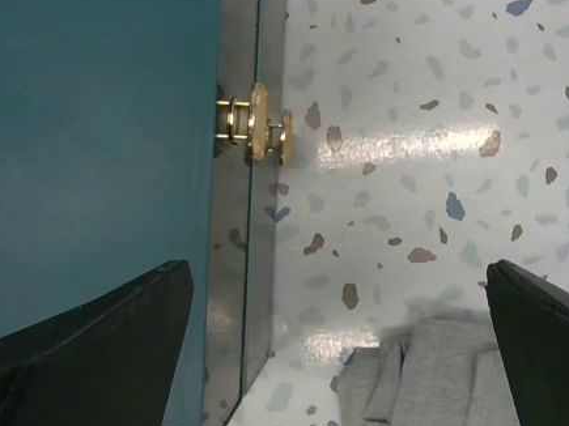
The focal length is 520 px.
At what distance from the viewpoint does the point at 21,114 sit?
25.5cm

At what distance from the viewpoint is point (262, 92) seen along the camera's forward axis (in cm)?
27.2

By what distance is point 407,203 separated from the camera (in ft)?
1.245

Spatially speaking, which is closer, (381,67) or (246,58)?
(246,58)

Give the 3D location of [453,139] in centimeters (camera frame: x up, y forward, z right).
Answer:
(5.5, 37.1, 12.6)

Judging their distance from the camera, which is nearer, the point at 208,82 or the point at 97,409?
the point at 97,409

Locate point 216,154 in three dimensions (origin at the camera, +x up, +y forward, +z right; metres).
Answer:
(0.027, 0.243, -0.031)

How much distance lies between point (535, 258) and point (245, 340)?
21.9 centimetres

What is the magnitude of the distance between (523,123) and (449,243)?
0.105 metres

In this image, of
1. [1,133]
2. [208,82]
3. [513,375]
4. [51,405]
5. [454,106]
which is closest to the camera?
[51,405]

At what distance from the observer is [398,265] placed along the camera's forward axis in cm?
38.3

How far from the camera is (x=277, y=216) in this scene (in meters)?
0.398

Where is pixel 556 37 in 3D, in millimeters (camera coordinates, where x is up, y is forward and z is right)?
(129, 355, 199)

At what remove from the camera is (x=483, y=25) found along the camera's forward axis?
0.364 m

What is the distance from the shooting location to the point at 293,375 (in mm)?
400

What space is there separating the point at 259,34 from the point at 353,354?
239 mm

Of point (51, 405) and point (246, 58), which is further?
point (246, 58)

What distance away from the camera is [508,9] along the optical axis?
360 mm

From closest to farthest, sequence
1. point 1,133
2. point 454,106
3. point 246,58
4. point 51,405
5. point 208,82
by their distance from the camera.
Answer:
point 51,405 < point 208,82 < point 1,133 < point 246,58 < point 454,106

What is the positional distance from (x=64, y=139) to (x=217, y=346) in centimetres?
12.2

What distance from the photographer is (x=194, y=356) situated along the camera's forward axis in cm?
23.7

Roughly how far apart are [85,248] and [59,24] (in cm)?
10.5

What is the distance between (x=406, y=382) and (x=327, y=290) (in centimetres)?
8.8
